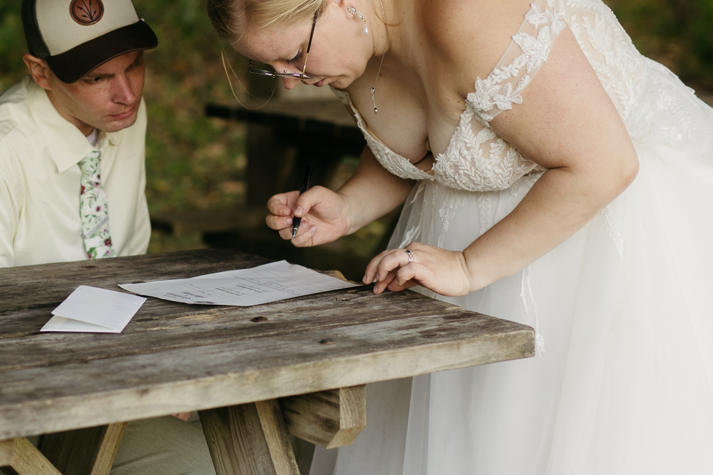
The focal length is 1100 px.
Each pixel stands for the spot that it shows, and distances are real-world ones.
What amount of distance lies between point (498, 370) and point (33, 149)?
1103 millimetres

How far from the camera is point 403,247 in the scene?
2021mm

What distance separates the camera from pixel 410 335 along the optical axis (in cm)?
174

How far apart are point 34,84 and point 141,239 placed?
51 cm

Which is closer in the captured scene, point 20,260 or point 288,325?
point 288,325

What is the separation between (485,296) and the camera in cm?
225

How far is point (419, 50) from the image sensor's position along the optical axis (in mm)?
2066

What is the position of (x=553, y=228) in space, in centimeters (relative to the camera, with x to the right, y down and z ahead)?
(34, -2, 199)

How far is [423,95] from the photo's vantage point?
2.19m

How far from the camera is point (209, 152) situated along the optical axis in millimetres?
8459

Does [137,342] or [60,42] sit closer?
[137,342]

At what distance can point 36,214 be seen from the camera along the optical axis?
2.42m

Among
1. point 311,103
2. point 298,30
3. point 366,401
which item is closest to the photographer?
point 298,30

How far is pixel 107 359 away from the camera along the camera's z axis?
157 cm

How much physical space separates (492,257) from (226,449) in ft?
1.92

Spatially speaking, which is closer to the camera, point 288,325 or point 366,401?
point 288,325

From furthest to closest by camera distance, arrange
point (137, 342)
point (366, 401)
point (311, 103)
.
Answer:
point (311, 103) > point (366, 401) > point (137, 342)

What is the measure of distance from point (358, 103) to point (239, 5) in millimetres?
469

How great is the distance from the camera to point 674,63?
11.4 m

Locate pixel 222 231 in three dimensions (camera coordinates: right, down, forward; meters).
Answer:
(-0.59, -0.03, 4.82)

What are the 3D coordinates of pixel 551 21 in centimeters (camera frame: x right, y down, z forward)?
(34, -38, 195)

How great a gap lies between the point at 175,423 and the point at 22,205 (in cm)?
59

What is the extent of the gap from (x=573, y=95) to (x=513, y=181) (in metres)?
0.33
